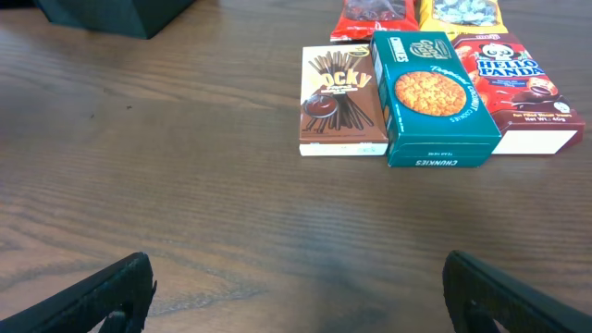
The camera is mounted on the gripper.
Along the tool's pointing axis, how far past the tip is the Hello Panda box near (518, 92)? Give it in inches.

Roughly 7.5 in

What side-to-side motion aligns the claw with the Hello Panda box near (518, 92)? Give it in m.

Right 0.194 m

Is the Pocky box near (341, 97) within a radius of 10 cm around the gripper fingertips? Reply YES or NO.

NO

